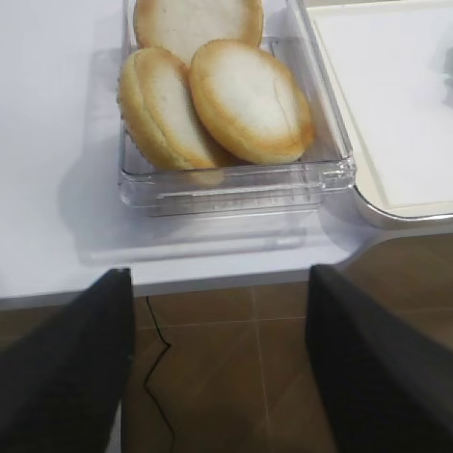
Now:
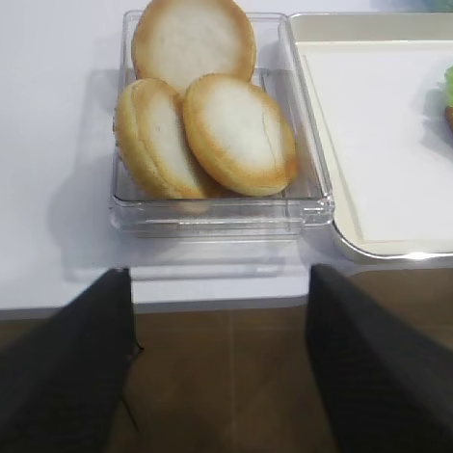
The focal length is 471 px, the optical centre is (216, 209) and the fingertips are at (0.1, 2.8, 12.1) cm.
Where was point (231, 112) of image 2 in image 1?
[240, 78]
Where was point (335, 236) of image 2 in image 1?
[358, 201]
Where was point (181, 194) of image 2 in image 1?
[192, 164]
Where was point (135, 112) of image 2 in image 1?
[139, 81]
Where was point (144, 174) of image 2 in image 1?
[151, 145]
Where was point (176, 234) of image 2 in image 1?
[191, 210]
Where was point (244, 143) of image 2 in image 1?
[255, 109]
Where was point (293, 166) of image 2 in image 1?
[309, 132]
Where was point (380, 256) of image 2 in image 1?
[408, 219]
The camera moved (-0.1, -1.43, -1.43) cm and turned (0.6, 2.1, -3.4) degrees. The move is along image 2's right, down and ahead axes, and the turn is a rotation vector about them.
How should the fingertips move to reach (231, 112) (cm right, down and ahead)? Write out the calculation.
Same point in image 1: (240, 78)
Lens distortion: small
Without the rotation = (240, 78) rotated by (-0.6, -2.1, 3.4) degrees = (230, 85)
Shift in y = 85 - 112 = -27 px
Pixels from centre = 85 - 209 = -124 px
Depth = (focal length · move down - pixels from centre · move ahead) / shift = (471 · (-1.43) - (-124) · (-1.43)) / (-27) = (-673.53 - 177.32) / (-27) = -850.85 / (-27) = 31.5 cm
Right of the camera = (x - centre x) · depth / focal length = (231 - 216) · 31.5 / 471 = 1.0 cm
Down from the camera = (y - centre y) · depth / focal length = (112 - 209) · 31.5 / 471 = -6.5 cm
Offset = (right, down, depth) - fingertips = (1.0, -6.5, 31.5) - (0.1, 2.8, 12.1) = (0.9, -9.3, 19.4) cm
Between the fingers? no
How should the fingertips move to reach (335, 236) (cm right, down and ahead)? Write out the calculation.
Same point in image 1: (358, 201)
Lens distortion: small
Without the rotation = (358, 201) rotated by (-0.6, -2.1, 3.4) degrees = (339, 214)
Shift in y = 214 - 236 = -22 px
Pixels from centre = 214 - 209 = 5 px
Depth = (focal length · move down - pixels from centre · move ahead) / shift = (471 · (-1.43) - 5 · (-1.43)) / (-22) = (-673.53 - (-7.15)) / (-22) = -666.38 / (-22) = 30.3 cm
Right of the camera = (x - centre x) · depth / focal length = (335 - 216) · 30.3 / 471 = 7.7 cm
Down from the camera = (y - centre y) · depth / focal length = (236 - 209) · 30.3 / 471 = 1.7 cm
Offset = (right, down, depth) - fingertips = (7.7, 1.7, 30.3) - (0.1, 2.8, 12.1) = (7.6, -1.1, 18.2) cm
Between the fingers? no
